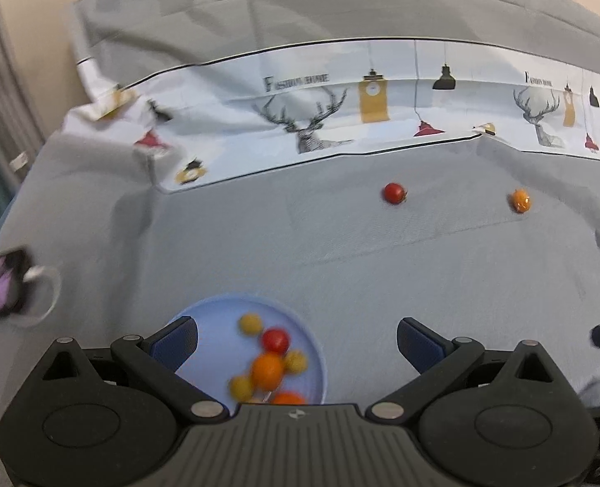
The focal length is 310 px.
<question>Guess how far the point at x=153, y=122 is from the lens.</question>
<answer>49.5 centimetres</answer>
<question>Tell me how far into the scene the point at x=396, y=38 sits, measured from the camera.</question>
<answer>47.8 centimetres</answer>
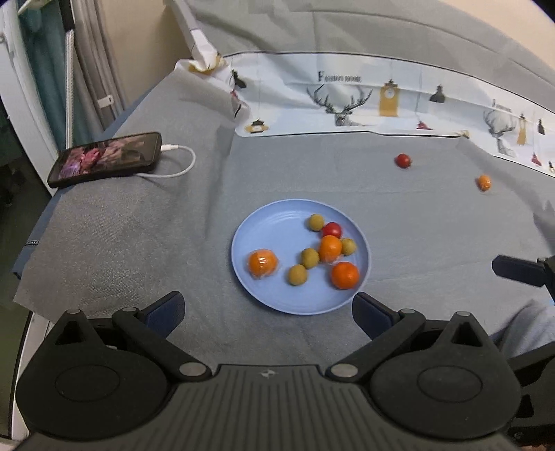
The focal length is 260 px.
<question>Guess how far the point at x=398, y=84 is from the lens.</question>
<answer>57.3 centimetres</answer>
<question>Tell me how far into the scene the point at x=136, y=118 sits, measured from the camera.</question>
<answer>32.9 centimetres</answer>
